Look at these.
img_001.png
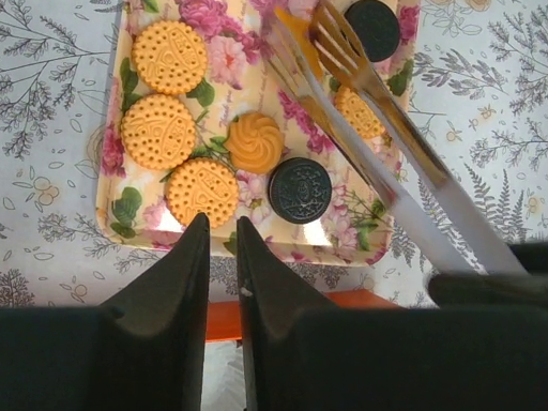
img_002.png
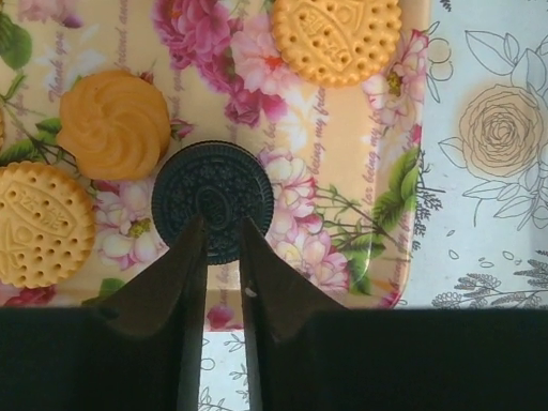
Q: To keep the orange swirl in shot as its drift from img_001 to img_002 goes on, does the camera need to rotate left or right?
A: left
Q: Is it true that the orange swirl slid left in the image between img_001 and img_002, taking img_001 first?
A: yes
